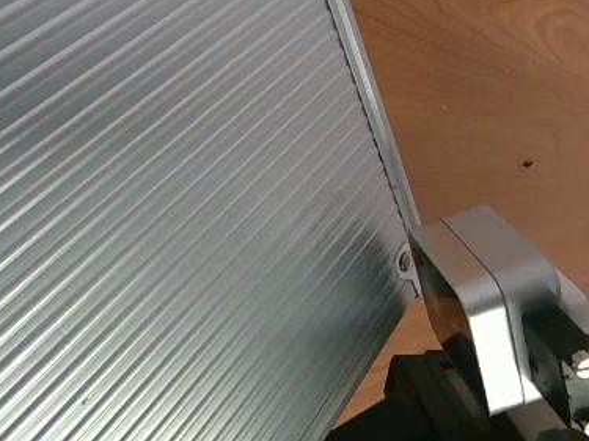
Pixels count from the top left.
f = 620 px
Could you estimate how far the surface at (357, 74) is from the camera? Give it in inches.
Roughly 6.9 inches.

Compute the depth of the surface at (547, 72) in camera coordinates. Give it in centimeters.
Roughly 43.0 centimeters.

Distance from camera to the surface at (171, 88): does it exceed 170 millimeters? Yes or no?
No.

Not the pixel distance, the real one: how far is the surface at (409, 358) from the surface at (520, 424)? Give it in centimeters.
Roughly 4.8 centimeters.

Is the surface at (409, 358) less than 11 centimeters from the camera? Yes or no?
No.

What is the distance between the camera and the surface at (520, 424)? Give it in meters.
Roughly 0.170 meters.

